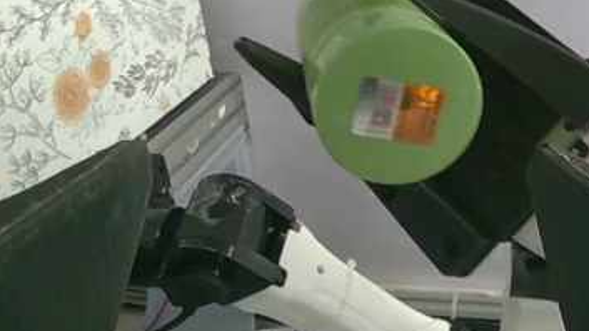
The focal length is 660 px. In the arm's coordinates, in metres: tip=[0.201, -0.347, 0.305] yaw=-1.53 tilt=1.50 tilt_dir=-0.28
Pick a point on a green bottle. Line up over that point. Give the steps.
Green bottle: pixel (394, 87)
Spot straight below the gripper: left of the image
Offset right in the image ≈ 0.031 m
Offset up in the image ≈ 0.029 m
Image right, in the arm's axes = (cos(yaw), sin(yaw)) = (cos(-1.53), sin(-1.53)) = (0.041, -0.999)
Image up, in the arm's axes = (-sin(yaw), cos(yaw)) = (0.999, 0.041)
Move = offset right * image right + offset up * image up = 0.031 * (0.041, -0.999) + 0.029 * (0.999, 0.041) = (0.030, -0.030) m
New position = tip + move = (0.201, -0.347) + (0.030, -0.030) = (0.231, -0.377) m
Distance to move = sqrt(0.030^2 + (-0.030)^2) = 0.042 m
Lined up already (within 0.02 m)? 0.042 >= 0.02, so no
